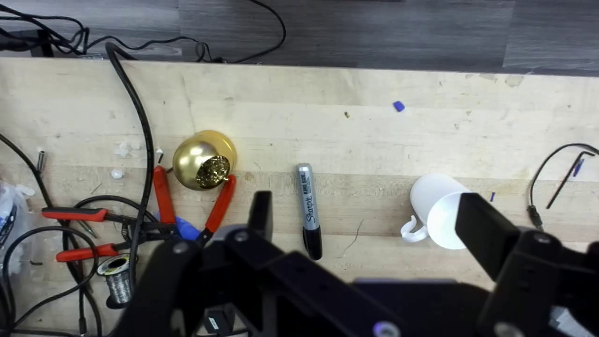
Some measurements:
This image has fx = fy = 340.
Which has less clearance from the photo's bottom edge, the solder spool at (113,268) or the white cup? the solder spool
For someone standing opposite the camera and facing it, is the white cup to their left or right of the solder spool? left
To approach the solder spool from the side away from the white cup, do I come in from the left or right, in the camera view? left
